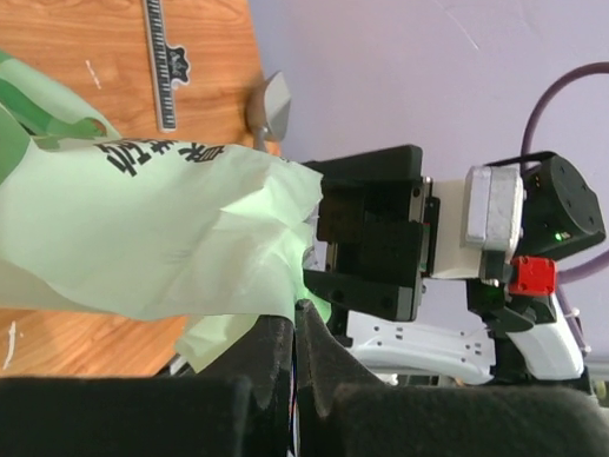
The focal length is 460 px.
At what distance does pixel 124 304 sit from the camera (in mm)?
146

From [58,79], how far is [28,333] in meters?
0.212

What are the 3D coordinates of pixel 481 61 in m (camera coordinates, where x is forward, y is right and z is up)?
(0.696, 0.263, 0.248)

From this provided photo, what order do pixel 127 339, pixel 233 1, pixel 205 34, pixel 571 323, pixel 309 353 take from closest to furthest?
pixel 309 353, pixel 127 339, pixel 571 323, pixel 205 34, pixel 233 1

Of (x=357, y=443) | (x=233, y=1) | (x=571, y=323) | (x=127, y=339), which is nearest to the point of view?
(x=357, y=443)

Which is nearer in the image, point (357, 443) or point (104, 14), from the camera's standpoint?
point (357, 443)

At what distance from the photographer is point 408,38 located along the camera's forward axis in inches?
28.28

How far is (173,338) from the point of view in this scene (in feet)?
1.616

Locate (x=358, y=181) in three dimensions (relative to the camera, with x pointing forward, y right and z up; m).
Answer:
(0.273, 0.032, 0.027)

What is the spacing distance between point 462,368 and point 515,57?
45.2 centimetres

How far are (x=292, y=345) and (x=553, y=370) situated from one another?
0.515 metres

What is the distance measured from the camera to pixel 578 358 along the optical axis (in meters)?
0.496

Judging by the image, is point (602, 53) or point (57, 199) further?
point (602, 53)

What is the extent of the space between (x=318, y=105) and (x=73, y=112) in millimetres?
556

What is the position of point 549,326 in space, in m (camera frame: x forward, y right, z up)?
(0.441, 0.236, -0.095)

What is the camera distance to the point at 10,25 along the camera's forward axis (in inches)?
13.84

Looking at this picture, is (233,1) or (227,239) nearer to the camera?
(227,239)

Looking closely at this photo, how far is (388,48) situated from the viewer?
73.2 cm

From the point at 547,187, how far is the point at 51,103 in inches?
12.06

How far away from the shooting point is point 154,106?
1.643 ft

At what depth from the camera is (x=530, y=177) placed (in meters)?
0.295

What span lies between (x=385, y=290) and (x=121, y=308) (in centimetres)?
15.1

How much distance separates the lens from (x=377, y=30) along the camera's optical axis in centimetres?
72.8
